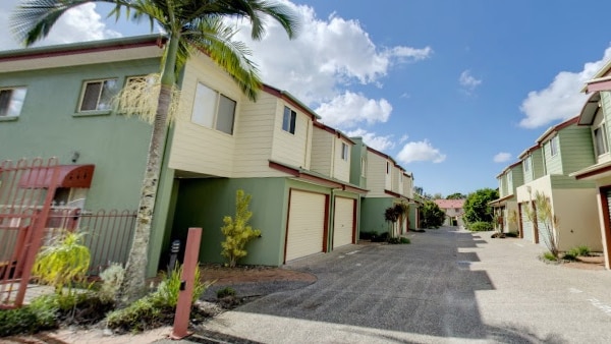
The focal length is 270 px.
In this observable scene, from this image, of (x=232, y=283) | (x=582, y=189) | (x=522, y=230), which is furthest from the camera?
(x=522, y=230)

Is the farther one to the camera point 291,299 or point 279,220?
point 279,220

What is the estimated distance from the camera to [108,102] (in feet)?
31.1

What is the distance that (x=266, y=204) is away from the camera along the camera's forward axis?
34.4ft

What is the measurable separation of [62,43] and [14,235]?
626cm

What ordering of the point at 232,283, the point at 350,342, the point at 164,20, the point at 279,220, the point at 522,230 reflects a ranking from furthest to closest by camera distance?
the point at 522,230
the point at 279,220
the point at 232,283
the point at 164,20
the point at 350,342

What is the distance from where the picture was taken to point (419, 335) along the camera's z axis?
15.8 feet

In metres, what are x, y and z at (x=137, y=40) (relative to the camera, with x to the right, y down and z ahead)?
(-5.14, -4.05, 8.24)

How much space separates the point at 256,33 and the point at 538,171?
76.5 feet

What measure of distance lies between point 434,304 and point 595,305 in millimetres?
3766

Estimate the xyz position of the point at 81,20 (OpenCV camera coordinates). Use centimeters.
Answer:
(-611, -413, 734)

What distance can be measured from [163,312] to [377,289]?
5.53 m

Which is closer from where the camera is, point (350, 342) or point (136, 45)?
point (350, 342)

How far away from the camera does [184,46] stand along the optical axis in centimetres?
711

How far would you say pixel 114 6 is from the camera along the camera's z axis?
646cm

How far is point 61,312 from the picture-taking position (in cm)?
496

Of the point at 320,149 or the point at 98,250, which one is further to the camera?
the point at 320,149

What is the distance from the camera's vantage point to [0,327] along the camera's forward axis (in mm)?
4277

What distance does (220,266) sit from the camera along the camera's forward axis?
10.1m

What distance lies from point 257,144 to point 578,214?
17.6m

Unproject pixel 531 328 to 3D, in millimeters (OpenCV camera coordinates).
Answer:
(4326, 2998, 5148)

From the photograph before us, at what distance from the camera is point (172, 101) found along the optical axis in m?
6.48

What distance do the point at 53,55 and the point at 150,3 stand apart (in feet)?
19.5
